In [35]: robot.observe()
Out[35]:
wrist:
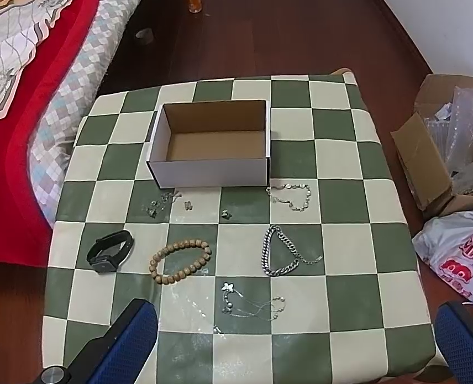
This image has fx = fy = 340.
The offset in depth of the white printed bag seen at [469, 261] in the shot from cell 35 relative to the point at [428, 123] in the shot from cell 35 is -261 mm.
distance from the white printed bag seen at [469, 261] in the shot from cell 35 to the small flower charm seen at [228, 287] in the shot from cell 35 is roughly 649 mm
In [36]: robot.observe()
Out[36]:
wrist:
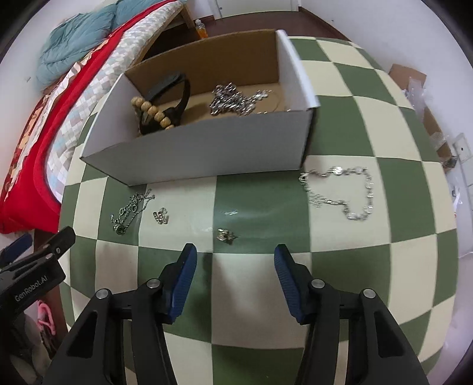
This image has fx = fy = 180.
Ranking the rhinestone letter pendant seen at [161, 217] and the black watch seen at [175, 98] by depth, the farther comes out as the black watch.
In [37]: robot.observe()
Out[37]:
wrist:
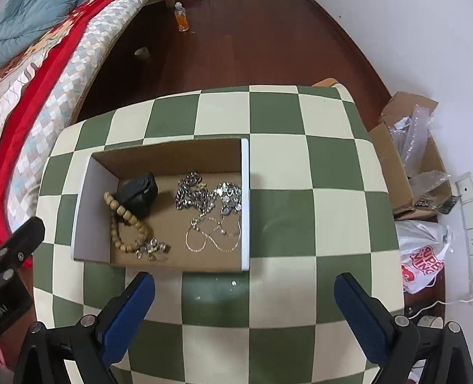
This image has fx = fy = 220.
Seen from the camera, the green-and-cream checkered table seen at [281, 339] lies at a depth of 195 mm.
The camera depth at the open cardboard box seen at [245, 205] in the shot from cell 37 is 177 mm.
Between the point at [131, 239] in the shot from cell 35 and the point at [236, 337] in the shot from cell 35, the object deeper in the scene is the point at [131, 239] in the shot from cell 35.
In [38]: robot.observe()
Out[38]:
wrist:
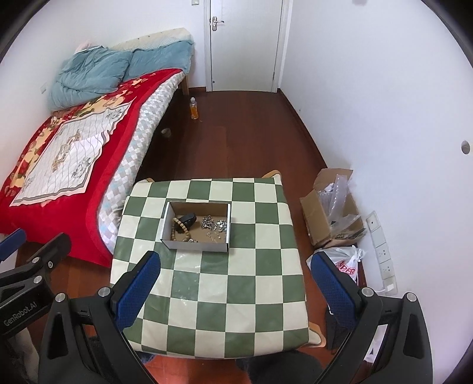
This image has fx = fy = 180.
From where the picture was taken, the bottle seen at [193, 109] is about 1560 mm away.
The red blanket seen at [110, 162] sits 633 mm from the camera.
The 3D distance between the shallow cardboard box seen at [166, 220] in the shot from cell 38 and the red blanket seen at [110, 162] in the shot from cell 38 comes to 430 mm.
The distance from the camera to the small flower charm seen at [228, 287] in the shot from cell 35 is 450 mm.
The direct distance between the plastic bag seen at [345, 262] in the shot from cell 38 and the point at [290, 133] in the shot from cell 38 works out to 1270 mm.
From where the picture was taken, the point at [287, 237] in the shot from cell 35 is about 482 mm away.
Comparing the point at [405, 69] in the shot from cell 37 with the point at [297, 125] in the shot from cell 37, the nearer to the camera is the point at [297, 125] in the shot from cell 37.
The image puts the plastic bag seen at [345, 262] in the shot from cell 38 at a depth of 682 mm.
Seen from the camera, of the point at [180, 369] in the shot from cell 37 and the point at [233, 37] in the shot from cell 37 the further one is the point at [233, 37] in the shot from cell 37.
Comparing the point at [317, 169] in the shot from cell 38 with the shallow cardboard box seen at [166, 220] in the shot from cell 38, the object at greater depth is the point at [317, 169] in the shot from cell 38.
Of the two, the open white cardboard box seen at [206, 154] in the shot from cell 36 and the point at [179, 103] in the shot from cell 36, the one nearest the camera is the open white cardboard box seen at [206, 154] in the shot from cell 36.
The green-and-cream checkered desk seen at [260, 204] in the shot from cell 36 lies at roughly 142 mm from the camera.
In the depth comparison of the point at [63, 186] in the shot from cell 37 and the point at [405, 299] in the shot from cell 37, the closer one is the point at [63, 186] in the shot from cell 37.
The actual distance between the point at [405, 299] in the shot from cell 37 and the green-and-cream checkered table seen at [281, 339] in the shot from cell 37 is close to 690 mm.
